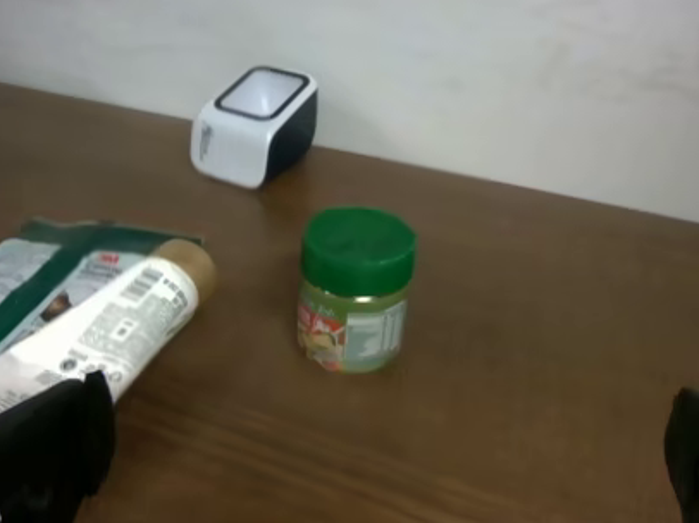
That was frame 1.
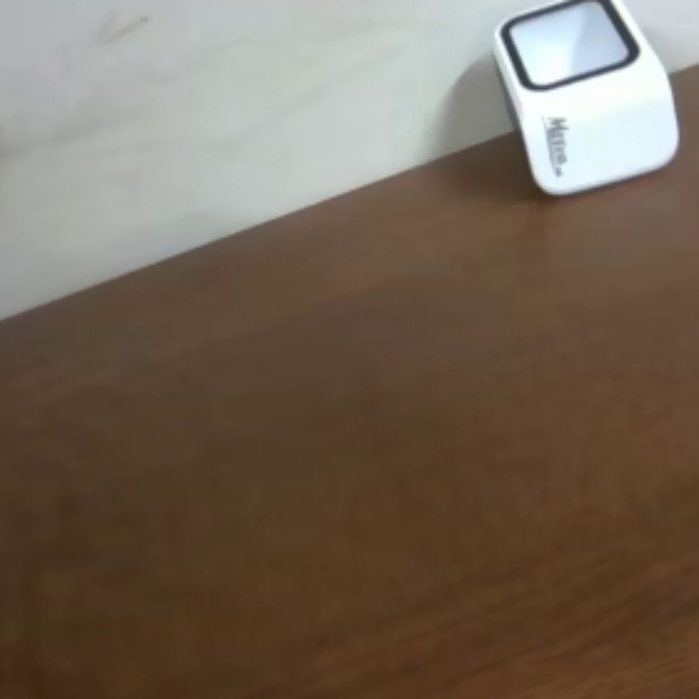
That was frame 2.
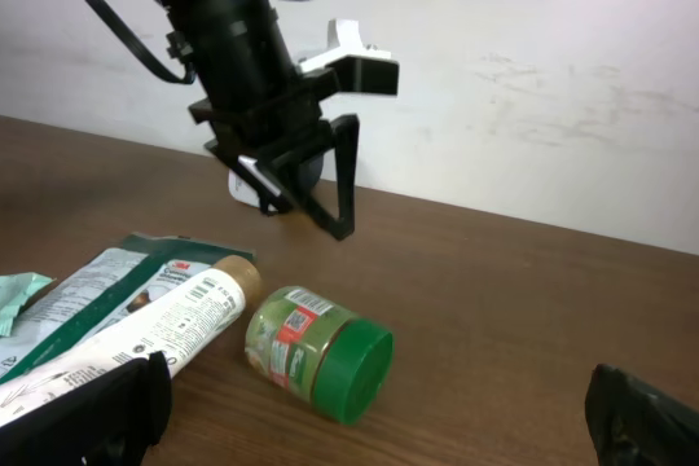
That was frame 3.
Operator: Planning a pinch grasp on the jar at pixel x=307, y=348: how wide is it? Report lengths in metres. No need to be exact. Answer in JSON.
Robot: {"value_m": 0.06}
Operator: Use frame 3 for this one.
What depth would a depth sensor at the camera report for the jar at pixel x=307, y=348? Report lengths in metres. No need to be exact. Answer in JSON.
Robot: {"value_m": 0.26}
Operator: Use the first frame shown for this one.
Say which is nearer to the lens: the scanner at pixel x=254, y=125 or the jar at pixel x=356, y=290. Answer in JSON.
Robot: {"value": "jar"}
